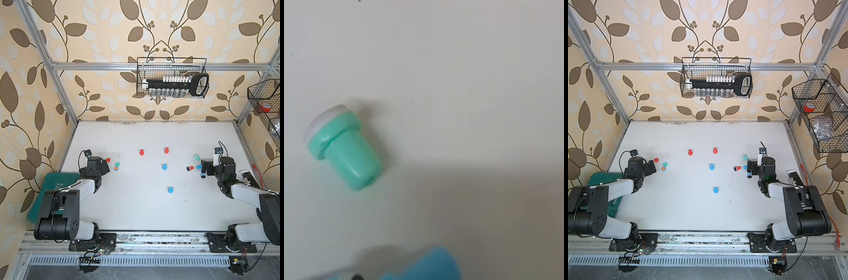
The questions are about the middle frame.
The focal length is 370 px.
> For this image, is the camera closer to pixel <317, 79> or not, when compared with pixel <356, 264>? Format: JSON
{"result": false}
> Now find how far pixel <426, 234> is from the green stamp at <345, 149>. Use millimetres. Format: JSON
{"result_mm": 51}
> Measure pixel <518, 14> to pixel <543, 203>, straight line. Use millimetres. Format: JSON
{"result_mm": 114}
> I'd like the distance from the camera to the green stamp at <345, 149>. Use millimetres. Format: JSON
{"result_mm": 171}
> Find out if pixel <518, 14> is farther than 90 mm from the camera
Format: JSON
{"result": true}
> I want to know how far pixel <317, 79> is from pixel <453, 253>. Use millimetres. Format: JSON
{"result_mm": 112}
> How far into the scene is pixel <543, 203>, counting from the camera? Use millimetres. Format: JSON
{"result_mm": 179}
